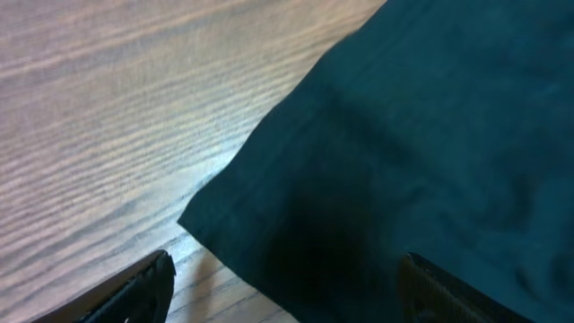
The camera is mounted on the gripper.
Per the wrist feed, pointing the jaws at the black garment at [407, 157] needs a move up.
In the gripper's forward direction, the gap from the tips to the black garment at [407, 157] measures 65 millimeters.
I need to move sideways to line up with the black garment at [407, 157], and the move is 63 millimeters to the right.
